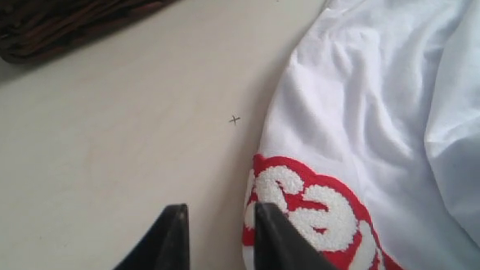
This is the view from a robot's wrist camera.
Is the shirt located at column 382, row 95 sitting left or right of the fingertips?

Right

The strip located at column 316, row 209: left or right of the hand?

Right

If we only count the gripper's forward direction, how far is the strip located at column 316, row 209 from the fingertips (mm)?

100 millimetres

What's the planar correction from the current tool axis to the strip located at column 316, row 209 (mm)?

56 millimetres to the right and 55 millimetres down

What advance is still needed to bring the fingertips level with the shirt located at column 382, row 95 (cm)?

19.1 centimetres

